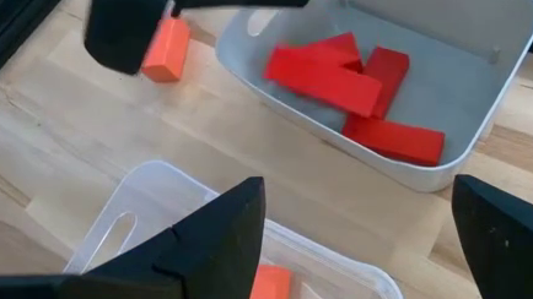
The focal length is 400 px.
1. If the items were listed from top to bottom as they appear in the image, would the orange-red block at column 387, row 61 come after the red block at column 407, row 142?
no
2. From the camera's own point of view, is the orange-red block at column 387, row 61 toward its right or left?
right
